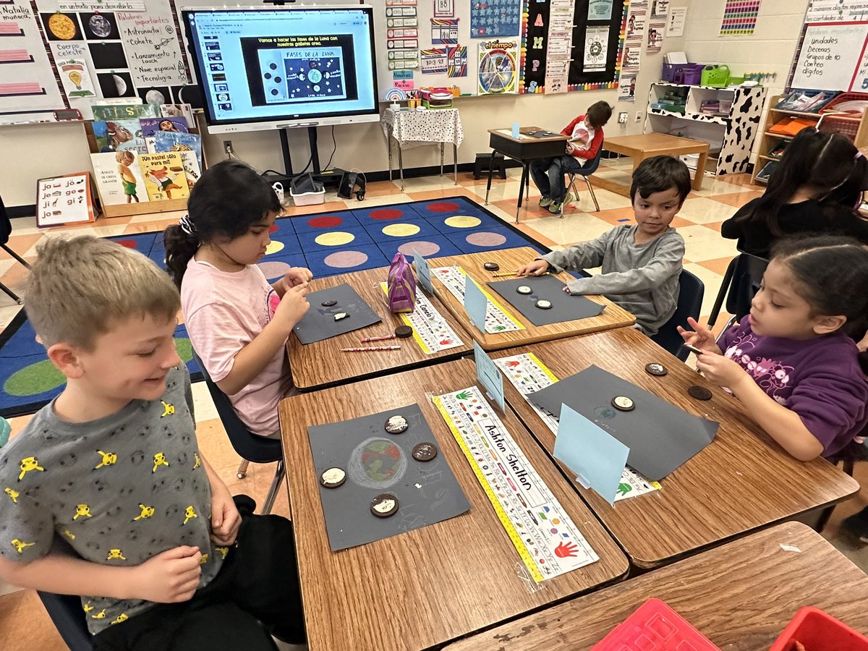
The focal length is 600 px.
Prompt: What margin of depth does the striped pencil at (372,349) have over the dark gray place mat at (637,426) (metres)? A rough figure will do. Answer in a sentence.
Response: The front-to-back separation from the dark gray place mat at (637,426) back to the striped pencil at (372,349) is 0.3 meters.

Prompt: depth of the light blue paper card at (590,453)
I need it in metres. A rough figure will do. Answer in a sentence.
Response: The camera is separated from the light blue paper card at (590,453) by 1.0 meters.

Prompt: Tell me whether the surface at (100,17) is closer to the camera than the surface at (403,488).
Response: no

